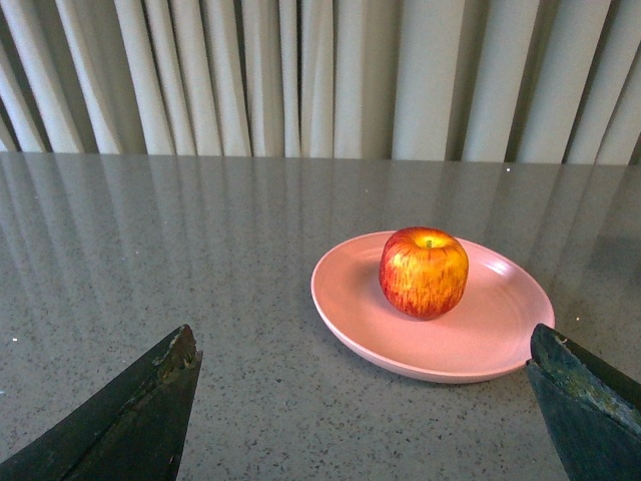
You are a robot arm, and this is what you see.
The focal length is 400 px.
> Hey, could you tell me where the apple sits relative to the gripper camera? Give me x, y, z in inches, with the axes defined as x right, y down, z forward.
(3.1, 0.6, 11.8)
